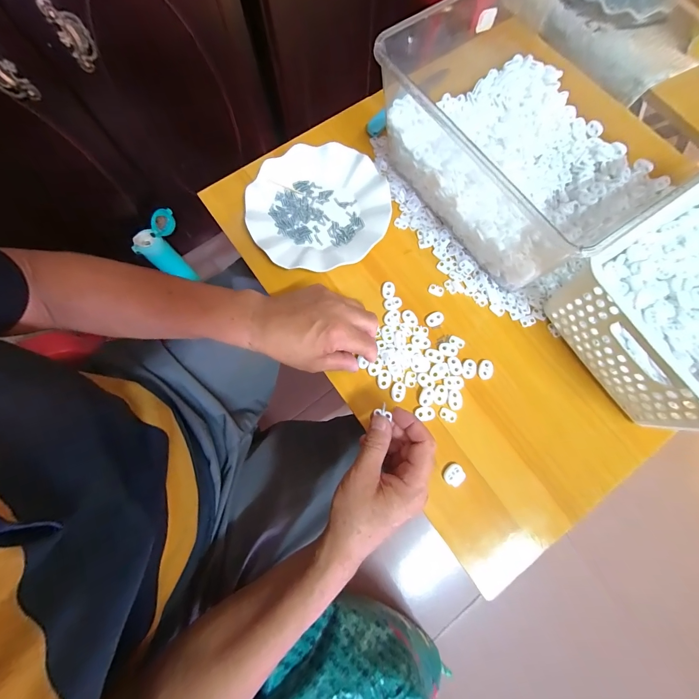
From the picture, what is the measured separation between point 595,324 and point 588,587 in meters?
1.72

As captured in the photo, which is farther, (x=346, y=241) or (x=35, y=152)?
(x=35, y=152)

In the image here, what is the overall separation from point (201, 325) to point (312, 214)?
218 mm

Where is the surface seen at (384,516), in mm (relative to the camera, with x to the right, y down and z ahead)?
(29, 139, 269)

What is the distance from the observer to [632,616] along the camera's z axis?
1226mm

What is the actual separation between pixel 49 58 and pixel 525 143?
0.70 m

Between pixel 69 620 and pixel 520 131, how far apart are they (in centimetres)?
65.4

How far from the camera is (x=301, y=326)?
0.31m

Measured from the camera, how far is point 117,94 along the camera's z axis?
0.56 m

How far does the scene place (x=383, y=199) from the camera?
0.42 m

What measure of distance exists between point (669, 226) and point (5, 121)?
946 millimetres

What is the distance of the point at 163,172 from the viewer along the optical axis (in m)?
0.69

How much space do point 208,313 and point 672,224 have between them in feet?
1.78

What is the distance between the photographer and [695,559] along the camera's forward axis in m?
1.10

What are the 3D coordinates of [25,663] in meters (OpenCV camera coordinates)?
(-0.172, 0.166, 0.171)

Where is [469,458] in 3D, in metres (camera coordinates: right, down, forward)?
(0.132, 0.120, 0.356)

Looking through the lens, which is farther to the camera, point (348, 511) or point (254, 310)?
point (254, 310)

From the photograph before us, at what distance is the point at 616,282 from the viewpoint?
1.226ft

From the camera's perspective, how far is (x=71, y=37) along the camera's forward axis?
477mm

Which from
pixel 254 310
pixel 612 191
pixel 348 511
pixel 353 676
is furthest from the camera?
pixel 353 676

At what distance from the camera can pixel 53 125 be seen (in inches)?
21.26

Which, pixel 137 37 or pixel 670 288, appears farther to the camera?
pixel 137 37

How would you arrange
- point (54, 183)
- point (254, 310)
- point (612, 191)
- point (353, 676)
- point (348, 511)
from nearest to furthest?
point (348, 511) < point (254, 310) < point (612, 191) < point (353, 676) < point (54, 183)
